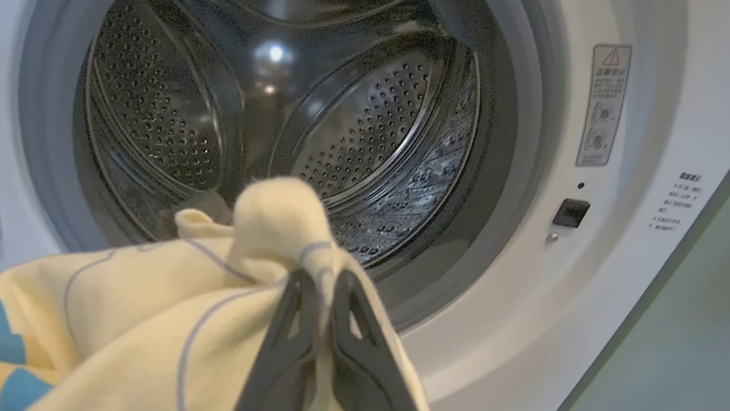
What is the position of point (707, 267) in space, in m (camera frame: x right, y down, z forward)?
(0.287, 0.052, 0.387)

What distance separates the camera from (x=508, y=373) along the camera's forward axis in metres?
0.405

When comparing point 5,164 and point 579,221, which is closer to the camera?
point 5,164

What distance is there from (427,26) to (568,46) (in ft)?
1.067

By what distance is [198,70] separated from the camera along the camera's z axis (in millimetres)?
539

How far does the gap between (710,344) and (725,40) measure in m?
0.317

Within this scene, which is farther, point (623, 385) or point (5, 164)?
point (623, 385)

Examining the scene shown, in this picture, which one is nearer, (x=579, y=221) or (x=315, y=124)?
(x=579, y=221)

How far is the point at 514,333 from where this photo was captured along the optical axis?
39.1 centimetres

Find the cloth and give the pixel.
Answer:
[109,340]

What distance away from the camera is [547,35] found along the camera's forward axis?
273mm

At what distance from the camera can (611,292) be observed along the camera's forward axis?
0.377 metres

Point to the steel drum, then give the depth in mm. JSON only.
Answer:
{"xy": [311, 84], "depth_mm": 584}

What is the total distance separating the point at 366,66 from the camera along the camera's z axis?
1.944 ft

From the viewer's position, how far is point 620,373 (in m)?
0.441

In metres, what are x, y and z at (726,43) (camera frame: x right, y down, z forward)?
(0.218, -0.098, 0.281)

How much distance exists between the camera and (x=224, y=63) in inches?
21.36

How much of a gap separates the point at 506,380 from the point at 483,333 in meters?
0.053

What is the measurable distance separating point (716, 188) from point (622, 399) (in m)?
0.247
